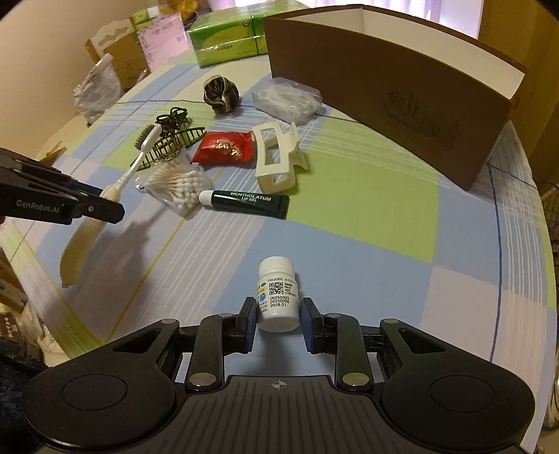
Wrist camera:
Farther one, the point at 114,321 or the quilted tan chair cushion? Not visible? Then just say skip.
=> skip
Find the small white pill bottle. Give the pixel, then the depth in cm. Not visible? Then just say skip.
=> 278,297, 14.1 centimeters
